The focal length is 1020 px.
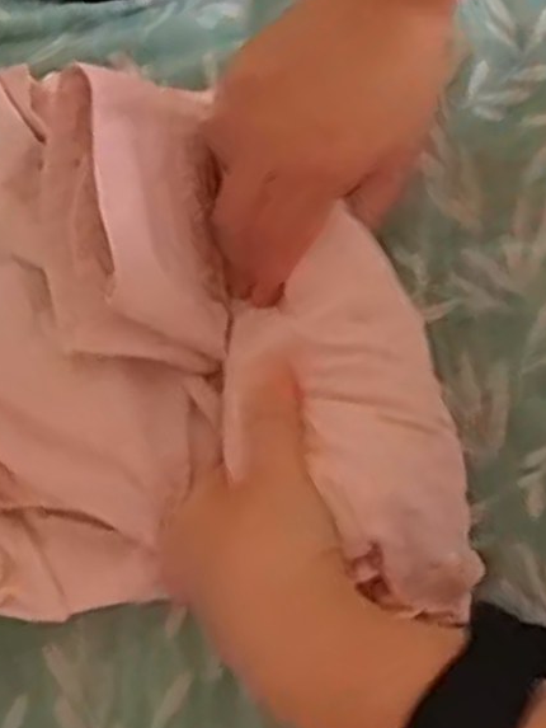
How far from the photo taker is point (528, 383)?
445mm

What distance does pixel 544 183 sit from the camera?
46.7 cm

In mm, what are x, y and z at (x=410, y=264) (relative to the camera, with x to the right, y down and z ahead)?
(61, -45, 457)

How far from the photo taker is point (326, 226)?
39.7 centimetres

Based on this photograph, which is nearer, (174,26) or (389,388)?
(389,388)

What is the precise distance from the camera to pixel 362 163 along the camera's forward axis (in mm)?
386

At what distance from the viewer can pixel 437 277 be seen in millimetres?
457

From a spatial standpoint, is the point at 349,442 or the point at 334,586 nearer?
the point at 334,586

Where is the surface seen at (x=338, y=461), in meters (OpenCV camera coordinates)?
(0.024, 0.035, 0.391)

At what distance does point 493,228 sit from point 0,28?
252mm

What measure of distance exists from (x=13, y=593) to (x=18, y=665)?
1.46 inches

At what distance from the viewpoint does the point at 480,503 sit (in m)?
0.433

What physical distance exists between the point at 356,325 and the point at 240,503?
0.279 ft

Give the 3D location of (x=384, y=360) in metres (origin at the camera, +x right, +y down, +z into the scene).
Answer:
(0.042, -0.002, 0.399)

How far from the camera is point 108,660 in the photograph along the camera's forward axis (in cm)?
42.0

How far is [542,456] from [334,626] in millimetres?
153

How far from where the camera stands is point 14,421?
38.6cm

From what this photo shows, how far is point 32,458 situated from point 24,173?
0.380ft

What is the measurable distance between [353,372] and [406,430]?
0.094 ft

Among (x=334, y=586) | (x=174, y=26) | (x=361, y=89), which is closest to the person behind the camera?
(x=334, y=586)

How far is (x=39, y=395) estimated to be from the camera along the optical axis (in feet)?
1.282

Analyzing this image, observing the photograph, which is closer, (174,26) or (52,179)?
(52,179)

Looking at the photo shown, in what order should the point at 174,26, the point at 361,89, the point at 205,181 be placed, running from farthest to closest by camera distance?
the point at 174,26, the point at 205,181, the point at 361,89
